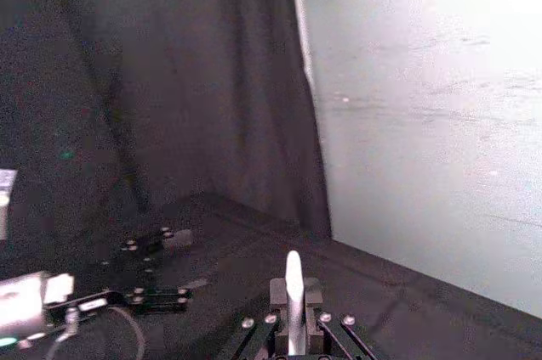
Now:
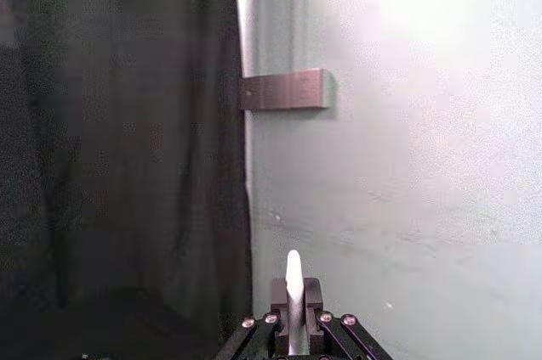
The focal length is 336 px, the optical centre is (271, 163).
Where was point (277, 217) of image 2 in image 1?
[345, 100]
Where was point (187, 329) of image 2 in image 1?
[265, 218]
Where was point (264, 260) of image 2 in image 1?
[335, 151]
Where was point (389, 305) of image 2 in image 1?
[493, 173]
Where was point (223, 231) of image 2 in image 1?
[286, 126]
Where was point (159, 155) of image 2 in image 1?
[205, 49]
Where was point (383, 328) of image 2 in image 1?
[484, 200]
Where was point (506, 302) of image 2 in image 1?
out of view
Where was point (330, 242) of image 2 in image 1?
[411, 114]
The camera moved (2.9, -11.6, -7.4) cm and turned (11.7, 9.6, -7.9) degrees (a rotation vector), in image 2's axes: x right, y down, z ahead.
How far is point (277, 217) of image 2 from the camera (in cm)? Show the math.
Match in image 1: (345, 100)
Lens distortion: small
Corrected for the turn = (345, 100) rotated by (-11.7, -9.6, 7.9) degrees = (290, 176)
Parallax in y = 176 − 217 = -41 px
Pixels from centre = 176 − 163 = 13 px
Depth = (focal length × move down − pixels from centre × move ahead) ÷ parallax = (336 × (-11.6) − 13 × (-7.4)) ÷ (-41) = (-3897.6 − (-96.2)) ÷ (-41) = -3801.4 ÷ (-41) = 92.7 cm
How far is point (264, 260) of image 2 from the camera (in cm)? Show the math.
Match in image 1: (335, 151)
Lens distortion: small
Corrected for the turn = (335, 151) rotated by (-11.7, -9.6, 7.9) degrees = (275, 225)
Parallax in y = 225 − 260 = -35 px
Pixels from centre = 225 − 163 = 62 px
Depth = (focal length × move down − pixels from centre × move ahead) ÷ parallax = (336 × (-11.6) − 62 × (-7.4)) ÷ (-35) = (-3897.6 − (-458.8)) ÷ (-35) = -3438.8 ÷ (-35) = 98.3 cm
